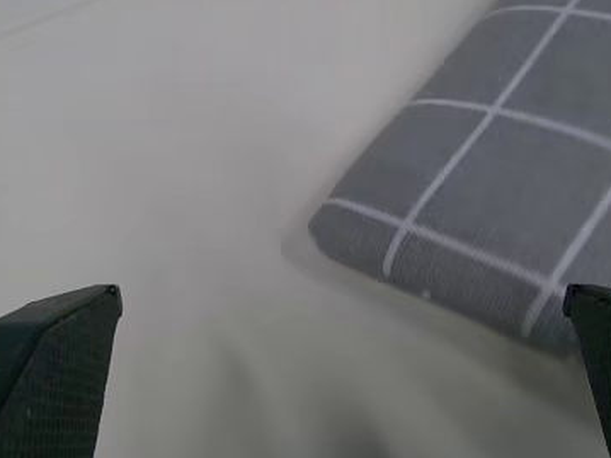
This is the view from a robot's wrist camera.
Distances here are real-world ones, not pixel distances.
pixel column 399, row 411–pixel column 276, row 305 distance:
4.1cm
pixel column 276, row 305 distance from lens:
16.6cm
camera range to pixel column 462, row 249:
14.8cm
nearer of pixel column 460, row 50 and pixel column 286, row 351:
pixel column 286, row 351
depth to pixel column 399, row 411:
14.1cm
pixel column 300, row 246 depth from viewpoint:
17.7cm
line length pixel column 278, row 208 to pixel column 300, row 246:
1.6cm
camera-to-pixel column 278, row 208 distance:
18.8cm
